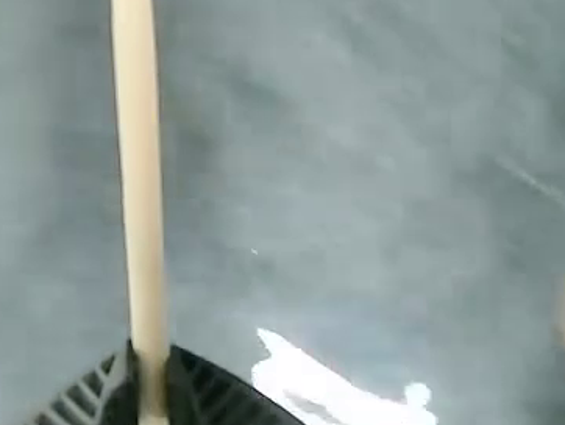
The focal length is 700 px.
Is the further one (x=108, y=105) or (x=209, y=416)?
(x=108, y=105)

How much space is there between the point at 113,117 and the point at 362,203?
6.4 centimetres

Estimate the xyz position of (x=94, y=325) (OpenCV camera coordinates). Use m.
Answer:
(-0.048, 0.029, 0.174)

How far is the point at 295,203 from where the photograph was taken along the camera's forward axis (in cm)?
17.3

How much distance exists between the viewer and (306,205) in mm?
173

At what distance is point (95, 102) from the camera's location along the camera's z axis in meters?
0.166

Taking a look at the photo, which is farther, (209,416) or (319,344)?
(319,344)

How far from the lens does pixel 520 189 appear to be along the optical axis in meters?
0.176

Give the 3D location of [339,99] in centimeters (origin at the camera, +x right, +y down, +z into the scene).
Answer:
(1.3, -2.6, 16.9)

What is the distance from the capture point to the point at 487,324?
180 mm

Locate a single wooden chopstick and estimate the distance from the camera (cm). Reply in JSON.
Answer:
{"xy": [136, 108], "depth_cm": 11.2}

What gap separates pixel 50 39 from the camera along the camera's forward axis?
0.534 ft

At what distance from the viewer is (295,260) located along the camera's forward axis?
0.175m

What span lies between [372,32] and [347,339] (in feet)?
0.243

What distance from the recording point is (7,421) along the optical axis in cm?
17.6
